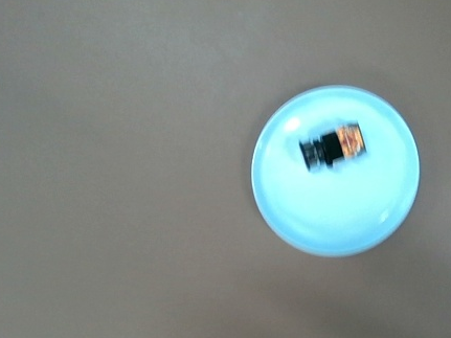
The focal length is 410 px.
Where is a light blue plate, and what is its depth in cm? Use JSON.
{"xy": [337, 211], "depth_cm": 47.5}
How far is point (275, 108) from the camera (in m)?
0.462
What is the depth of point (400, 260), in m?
0.487
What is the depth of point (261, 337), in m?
0.515
